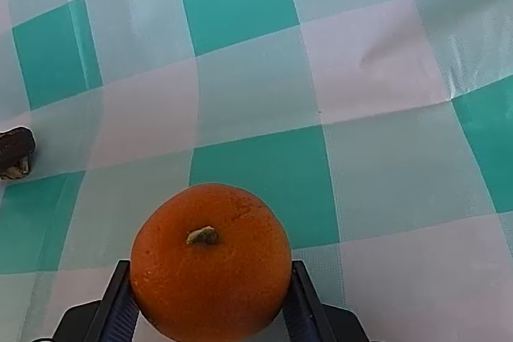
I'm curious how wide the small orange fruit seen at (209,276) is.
4 centimeters.
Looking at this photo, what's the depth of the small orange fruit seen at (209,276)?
10 centimeters.
